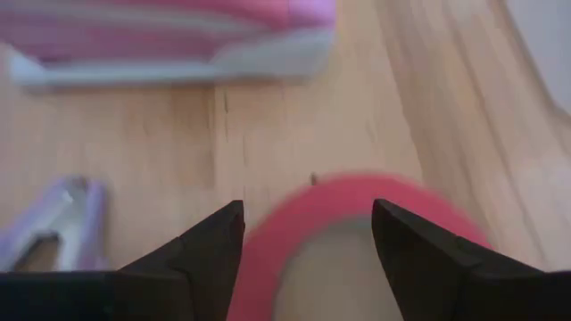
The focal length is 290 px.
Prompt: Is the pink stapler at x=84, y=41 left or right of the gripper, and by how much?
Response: 0.104 m left

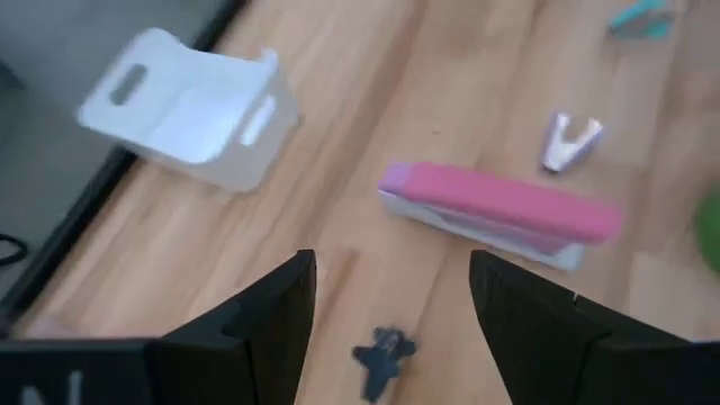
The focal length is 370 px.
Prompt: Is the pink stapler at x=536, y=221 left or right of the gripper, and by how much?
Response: 0.105 m right

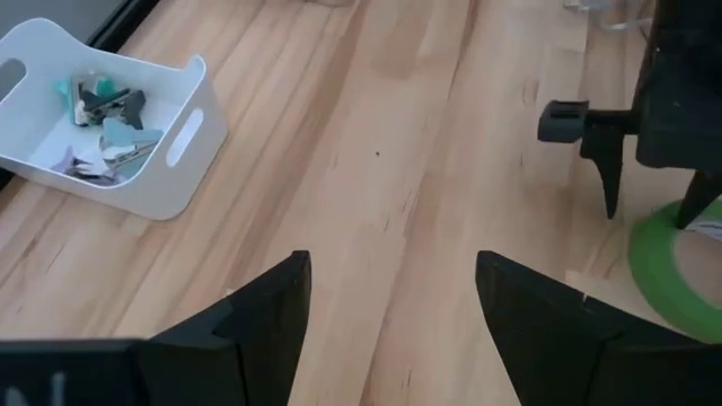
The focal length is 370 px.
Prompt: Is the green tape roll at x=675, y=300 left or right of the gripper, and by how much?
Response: 0.231 m right

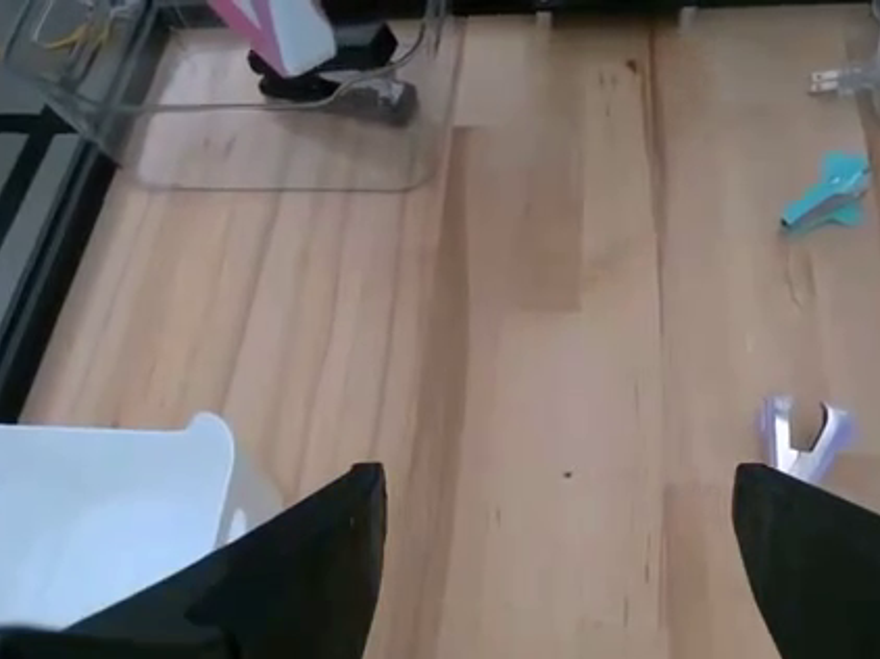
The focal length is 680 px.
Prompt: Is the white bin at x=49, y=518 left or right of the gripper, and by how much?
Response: 0.269 m left

